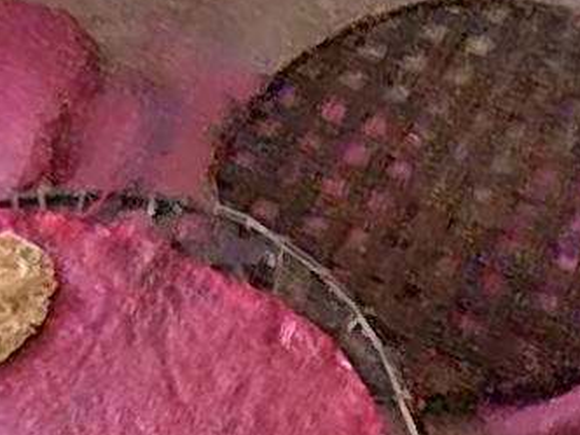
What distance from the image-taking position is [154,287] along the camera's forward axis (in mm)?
514

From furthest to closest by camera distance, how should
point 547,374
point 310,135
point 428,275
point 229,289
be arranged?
point 310,135 > point 428,275 > point 547,374 > point 229,289

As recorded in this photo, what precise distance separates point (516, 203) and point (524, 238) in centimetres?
3.8

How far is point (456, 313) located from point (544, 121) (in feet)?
0.665

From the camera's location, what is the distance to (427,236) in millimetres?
765

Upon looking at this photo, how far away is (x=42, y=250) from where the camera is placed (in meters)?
0.538

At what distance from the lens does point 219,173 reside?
0.864 m

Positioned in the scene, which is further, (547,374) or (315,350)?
(547,374)

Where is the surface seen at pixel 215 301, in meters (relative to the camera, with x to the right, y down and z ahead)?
(-0.035, 0.040, 0.500)

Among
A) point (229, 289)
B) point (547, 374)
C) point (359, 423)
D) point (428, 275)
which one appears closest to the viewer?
point (359, 423)

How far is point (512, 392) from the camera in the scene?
25.83 inches

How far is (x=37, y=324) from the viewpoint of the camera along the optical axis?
51.4cm

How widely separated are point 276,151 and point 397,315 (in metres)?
0.213

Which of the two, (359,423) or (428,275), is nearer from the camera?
(359,423)

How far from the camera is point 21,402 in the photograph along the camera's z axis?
1.604 ft

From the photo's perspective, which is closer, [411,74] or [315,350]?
[315,350]

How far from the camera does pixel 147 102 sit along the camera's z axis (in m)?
0.916

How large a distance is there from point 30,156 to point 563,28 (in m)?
0.455

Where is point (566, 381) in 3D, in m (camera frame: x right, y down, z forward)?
(0.176, 0.105, 0.656)

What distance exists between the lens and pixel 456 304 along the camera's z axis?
0.707m

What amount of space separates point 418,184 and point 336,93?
0.127 m

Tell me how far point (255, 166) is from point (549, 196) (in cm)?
23.6

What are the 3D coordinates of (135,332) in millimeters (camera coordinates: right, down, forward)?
(-72, 54, 500)
